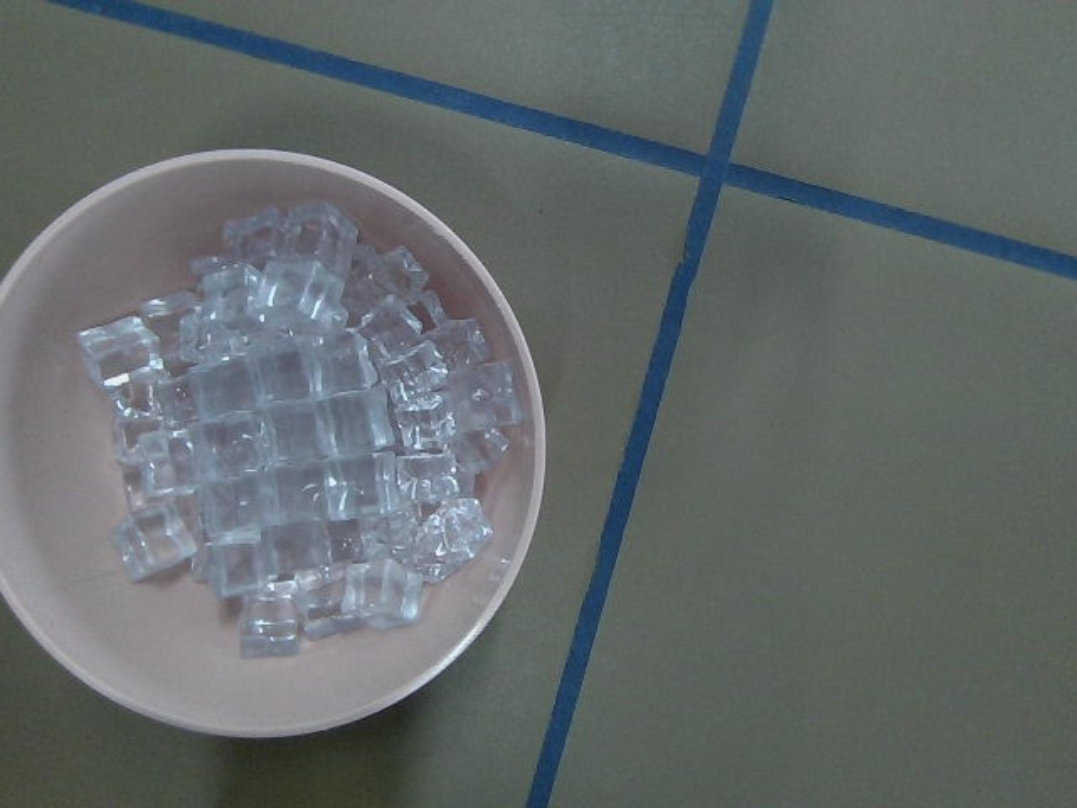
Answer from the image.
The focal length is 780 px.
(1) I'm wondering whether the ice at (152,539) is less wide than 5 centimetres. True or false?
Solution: true
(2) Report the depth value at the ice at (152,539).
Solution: roughly 31.8 centimetres
